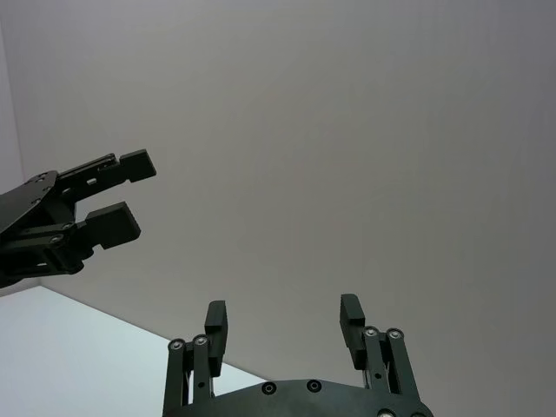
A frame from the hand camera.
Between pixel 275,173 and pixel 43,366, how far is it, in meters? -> Approximately 0.469 m.
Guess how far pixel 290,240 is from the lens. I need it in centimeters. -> Close to 39.3 cm.
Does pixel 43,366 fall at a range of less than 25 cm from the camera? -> no
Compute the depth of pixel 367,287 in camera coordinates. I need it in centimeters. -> Maybe 35.0 cm.
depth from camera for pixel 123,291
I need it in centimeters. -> Close to 59.4 cm.
